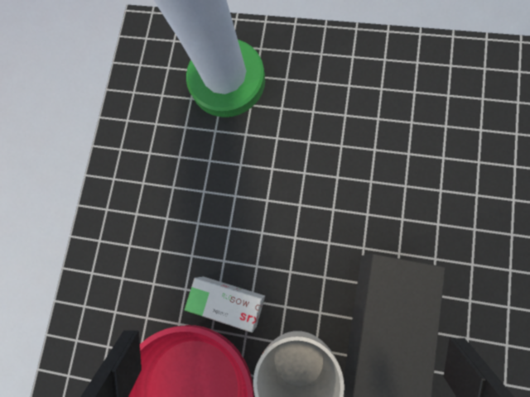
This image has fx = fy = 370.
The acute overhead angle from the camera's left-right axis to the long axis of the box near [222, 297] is 16°.
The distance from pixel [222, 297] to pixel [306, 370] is 11 cm.
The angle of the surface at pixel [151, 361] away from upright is 44°.
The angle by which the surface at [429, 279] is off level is 0°.
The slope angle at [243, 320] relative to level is 0°.
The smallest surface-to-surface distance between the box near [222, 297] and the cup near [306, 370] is 2 cm.
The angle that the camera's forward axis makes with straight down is 12°.
